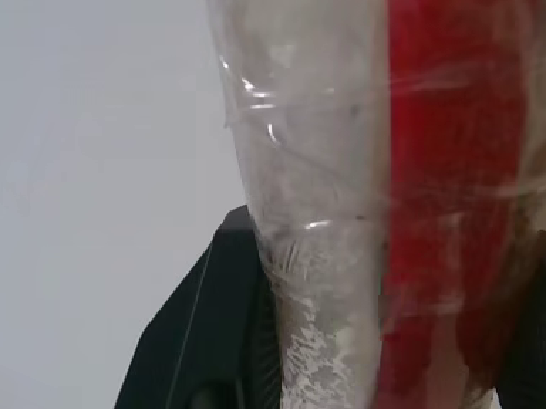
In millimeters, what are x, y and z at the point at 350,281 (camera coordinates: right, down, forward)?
(9, 9, 67)

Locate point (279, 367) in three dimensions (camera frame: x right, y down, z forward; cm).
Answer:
(0.1, 2.3, 8.3)

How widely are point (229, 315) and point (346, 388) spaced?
0.072 ft

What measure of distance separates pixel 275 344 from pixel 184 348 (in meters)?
0.02

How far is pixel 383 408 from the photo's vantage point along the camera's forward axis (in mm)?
79

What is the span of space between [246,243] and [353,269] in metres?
0.02

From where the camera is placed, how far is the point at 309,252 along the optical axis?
67 millimetres

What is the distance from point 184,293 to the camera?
0.07m

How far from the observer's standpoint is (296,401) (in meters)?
0.09

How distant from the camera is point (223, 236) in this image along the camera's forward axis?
3.06 inches

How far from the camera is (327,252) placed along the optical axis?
0.216 feet

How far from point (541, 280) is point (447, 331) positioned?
13 millimetres

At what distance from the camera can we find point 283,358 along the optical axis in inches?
3.23

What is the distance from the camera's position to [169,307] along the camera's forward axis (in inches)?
2.83

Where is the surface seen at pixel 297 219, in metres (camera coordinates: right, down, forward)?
(0.003, 0.002, 0.066)

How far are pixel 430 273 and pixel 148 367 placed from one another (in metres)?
0.03

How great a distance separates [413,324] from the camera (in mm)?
68
